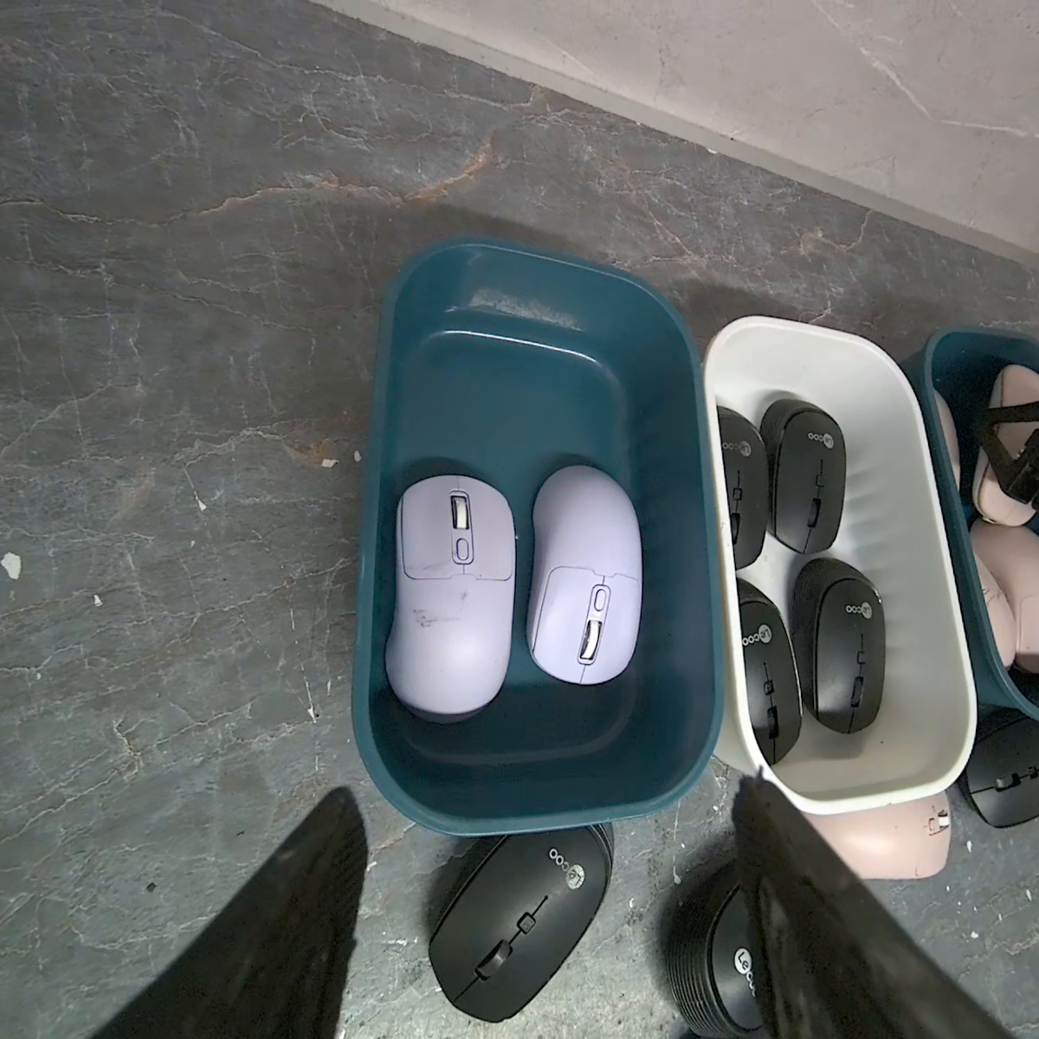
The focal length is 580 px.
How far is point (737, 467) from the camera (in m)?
0.34
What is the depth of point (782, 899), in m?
0.08
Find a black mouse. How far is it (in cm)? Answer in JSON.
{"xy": [528, 896], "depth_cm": 25.6}
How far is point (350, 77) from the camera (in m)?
0.35
